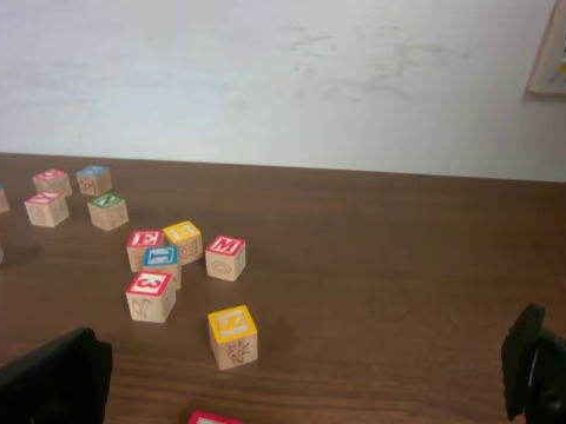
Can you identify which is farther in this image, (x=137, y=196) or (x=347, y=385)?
(x=137, y=196)

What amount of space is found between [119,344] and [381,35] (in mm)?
489

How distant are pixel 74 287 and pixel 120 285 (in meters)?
0.042

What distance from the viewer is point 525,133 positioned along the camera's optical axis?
22.68 inches

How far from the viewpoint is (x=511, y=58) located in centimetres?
52.5

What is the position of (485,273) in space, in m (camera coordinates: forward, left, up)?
(0.397, -0.212, -0.065)

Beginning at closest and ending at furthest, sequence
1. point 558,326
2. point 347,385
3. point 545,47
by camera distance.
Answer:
1. point 347,385
2. point 558,326
3. point 545,47

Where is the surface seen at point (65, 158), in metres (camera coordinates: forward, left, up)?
(0.628, 0.357, 0.088)

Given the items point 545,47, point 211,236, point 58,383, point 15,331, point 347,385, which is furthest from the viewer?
point 545,47

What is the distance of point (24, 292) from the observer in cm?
35.3

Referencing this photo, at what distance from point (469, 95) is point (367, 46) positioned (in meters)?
0.169

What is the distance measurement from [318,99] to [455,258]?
300 millimetres

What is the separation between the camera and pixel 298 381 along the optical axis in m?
0.281

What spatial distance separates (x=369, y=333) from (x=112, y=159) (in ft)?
1.659

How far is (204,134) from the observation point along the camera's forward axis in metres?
0.610

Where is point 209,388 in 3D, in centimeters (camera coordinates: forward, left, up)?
(27.4, 5.3, -12.6)

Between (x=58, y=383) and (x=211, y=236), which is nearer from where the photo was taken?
(x=58, y=383)

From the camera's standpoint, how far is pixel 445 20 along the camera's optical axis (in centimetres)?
50.7

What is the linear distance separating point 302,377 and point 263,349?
0.039 metres

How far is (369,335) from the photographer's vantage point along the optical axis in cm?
32.2

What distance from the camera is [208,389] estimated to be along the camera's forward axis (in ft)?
0.898

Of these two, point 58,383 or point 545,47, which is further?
point 545,47

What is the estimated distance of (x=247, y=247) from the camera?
42.8 centimetres
